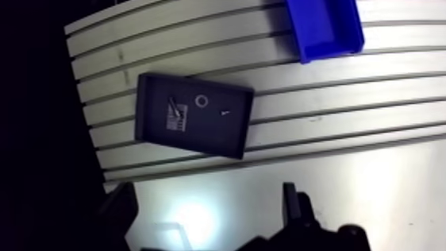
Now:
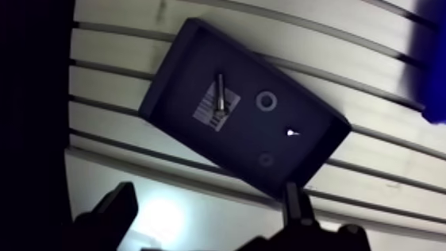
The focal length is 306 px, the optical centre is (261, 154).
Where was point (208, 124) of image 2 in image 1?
[177, 129]
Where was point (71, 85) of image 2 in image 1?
[94, 141]
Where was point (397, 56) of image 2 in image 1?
[268, 36]
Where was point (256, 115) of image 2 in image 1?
[200, 111]
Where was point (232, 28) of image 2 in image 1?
[166, 69]
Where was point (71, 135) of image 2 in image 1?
[104, 173]
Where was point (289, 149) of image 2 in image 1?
[229, 124]
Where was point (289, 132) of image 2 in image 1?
[222, 113]
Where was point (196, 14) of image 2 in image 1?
[145, 70]
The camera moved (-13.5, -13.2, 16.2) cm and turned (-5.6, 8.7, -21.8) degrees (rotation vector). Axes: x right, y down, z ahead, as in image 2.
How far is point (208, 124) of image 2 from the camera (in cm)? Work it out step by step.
Match in image 1: (177, 129)
Lens distortion: small
Corrected for the turn = (177, 129) rotated by (5.6, -8.7, 21.8) degrees = (146, 56)
Disparity in y = 56 − 124 = -68 px
Pixels from centre = 56 − 154 = -98 px
Depth = (focal length × move down − pixels from centre × move ahead) / disparity = (306 × (-13.2) − (-98) × 16.2) / (-68) = (-4039.2 − (-1587.6)) / (-68) = -2451.6 / (-68) = 36.1 cm
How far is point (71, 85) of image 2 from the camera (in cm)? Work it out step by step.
Match in image 1: (94, 141)
Lens distortion: too large to triangulate
Depth by eye ≈ 34.0 cm
